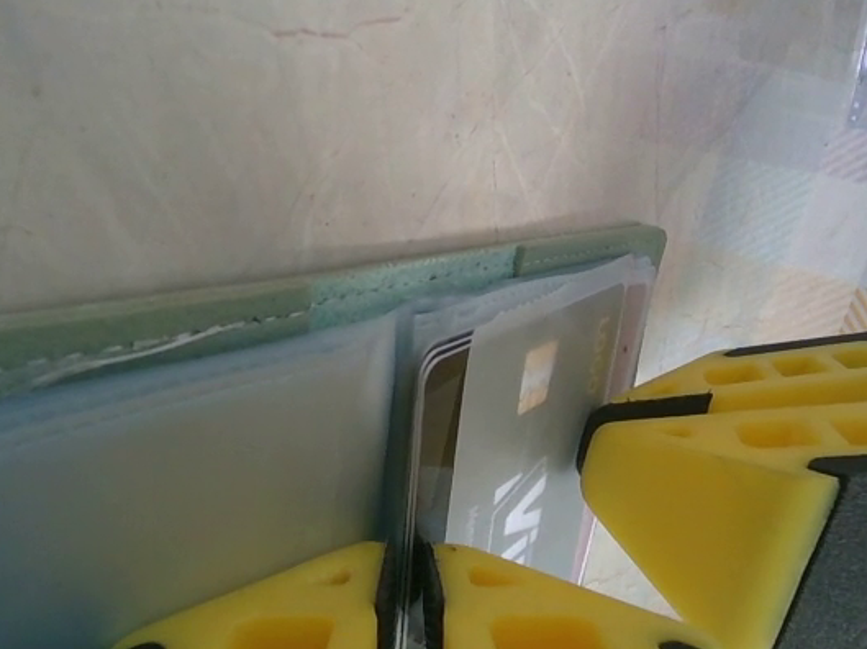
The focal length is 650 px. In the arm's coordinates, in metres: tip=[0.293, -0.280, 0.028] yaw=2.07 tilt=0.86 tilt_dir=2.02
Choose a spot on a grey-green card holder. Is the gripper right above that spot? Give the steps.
Grey-green card holder: at (218, 323)
Where the gripper would land: (407, 574)
Offset right in the image: about -0.019 m
Offset up in the image: about 0.045 m
Image right, in the arm's axes = (cos(yaw), sin(yaw)) = (cos(2.07), sin(2.07)) = (-0.479, 0.878)
Image up, in the arm's axes = (-sin(yaw), cos(yaw)) = (-0.878, -0.479)
Move = offset right * image right + offset up * image up = -0.019 * (-0.479, 0.878) + 0.045 * (-0.878, -0.479) = (-0.030, -0.038) m
Target = tip + move = (0.293, -0.280) + (-0.030, -0.038) = (0.263, -0.318) m
Distance to move = sqrt((-0.030)^2 + (-0.038)^2) = 0.048 m
Lined up (within 0.02 m)? 0.048 >= 0.02, so no
